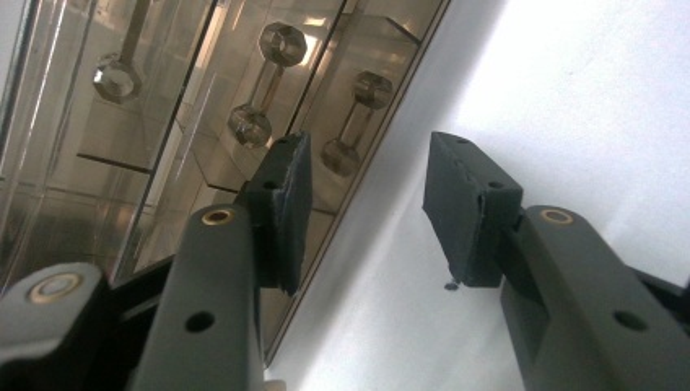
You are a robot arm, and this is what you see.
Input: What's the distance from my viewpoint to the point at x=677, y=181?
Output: around 6.9 cm
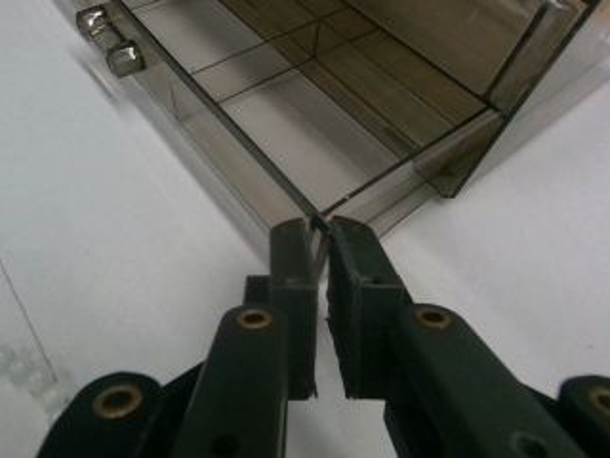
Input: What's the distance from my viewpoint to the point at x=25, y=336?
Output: around 10.2 cm
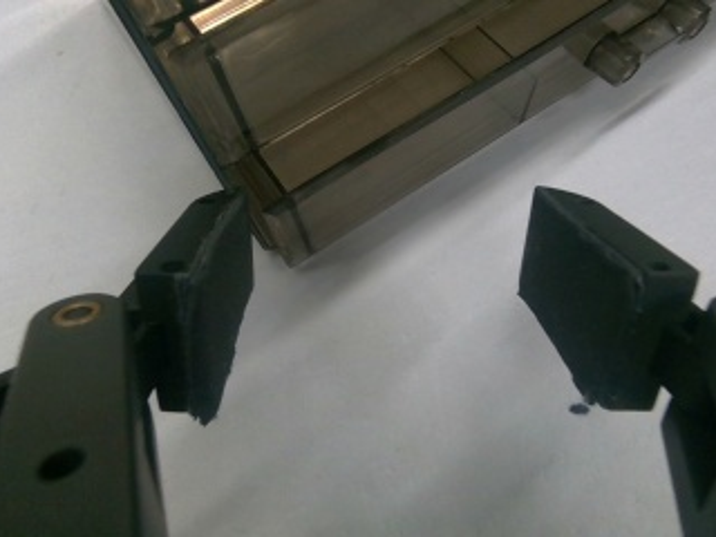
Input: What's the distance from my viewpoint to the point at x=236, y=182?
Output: around 9.6 cm
